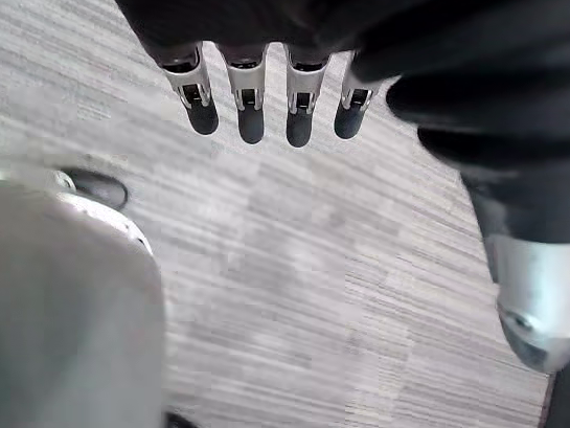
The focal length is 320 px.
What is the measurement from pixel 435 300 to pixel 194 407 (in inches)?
22.23

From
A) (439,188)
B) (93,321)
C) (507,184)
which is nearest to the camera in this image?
(507,184)

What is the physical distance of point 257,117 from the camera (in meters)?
0.167

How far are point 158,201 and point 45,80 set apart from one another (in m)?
0.249

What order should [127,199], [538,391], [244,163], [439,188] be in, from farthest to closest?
[538,391]
[439,188]
[244,163]
[127,199]

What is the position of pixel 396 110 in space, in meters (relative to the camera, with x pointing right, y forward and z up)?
(0.029, 0.081, 0.026)

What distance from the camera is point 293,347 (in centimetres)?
63.1

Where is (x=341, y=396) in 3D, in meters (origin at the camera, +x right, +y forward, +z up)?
(0.118, 0.664, -0.378)

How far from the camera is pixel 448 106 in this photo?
6.6 centimetres

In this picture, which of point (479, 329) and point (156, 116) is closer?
point (156, 116)

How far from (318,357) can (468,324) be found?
407 millimetres

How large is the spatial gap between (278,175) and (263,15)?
557mm

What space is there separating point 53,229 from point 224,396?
0.522 metres

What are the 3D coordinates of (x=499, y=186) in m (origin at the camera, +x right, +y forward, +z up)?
(0.049, 0.072, 0.006)

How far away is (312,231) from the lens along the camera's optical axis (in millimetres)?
650

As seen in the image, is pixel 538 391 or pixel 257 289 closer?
pixel 257 289

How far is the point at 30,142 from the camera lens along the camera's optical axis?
1.622 ft

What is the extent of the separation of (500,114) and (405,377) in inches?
31.27

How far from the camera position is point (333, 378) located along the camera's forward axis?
25.91 inches

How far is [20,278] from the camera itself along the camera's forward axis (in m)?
0.152

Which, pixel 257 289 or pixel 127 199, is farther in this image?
pixel 257 289

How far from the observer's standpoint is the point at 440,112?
0.068 m

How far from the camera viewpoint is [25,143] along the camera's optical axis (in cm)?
49.2
